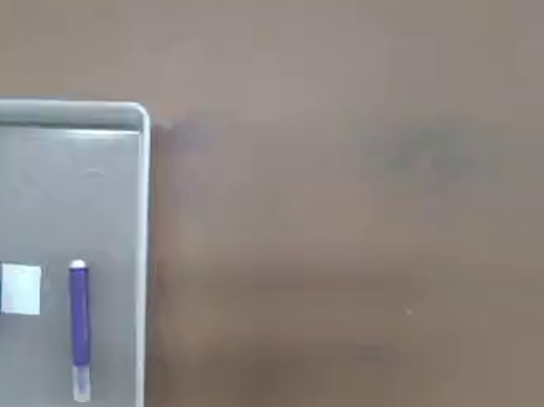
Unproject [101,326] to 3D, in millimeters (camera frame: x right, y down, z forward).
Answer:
(-159, 115, 576)

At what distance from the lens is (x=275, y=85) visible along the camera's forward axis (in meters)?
0.58

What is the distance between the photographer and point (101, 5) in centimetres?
56.2

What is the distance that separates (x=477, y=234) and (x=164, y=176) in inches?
11.43

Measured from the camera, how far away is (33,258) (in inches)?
22.29

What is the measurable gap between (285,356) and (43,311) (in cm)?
22.9

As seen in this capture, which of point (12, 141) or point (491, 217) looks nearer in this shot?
point (12, 141)

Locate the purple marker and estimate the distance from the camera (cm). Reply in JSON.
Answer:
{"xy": [80, 330], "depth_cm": 56.9}

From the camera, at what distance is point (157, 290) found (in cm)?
58.0

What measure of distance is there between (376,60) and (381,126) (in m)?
0.06

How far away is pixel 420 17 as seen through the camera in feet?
1.94

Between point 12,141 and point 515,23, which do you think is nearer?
point 12,141

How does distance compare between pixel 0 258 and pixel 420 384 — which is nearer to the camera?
pixel 0 258

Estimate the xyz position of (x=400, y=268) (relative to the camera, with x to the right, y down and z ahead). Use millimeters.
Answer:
(117, 62, 602)

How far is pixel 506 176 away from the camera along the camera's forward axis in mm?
607

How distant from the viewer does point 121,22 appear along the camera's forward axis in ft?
1.85

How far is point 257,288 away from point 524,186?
26.0 centimetres

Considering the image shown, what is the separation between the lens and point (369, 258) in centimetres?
59.9

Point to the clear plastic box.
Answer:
(28, 189)
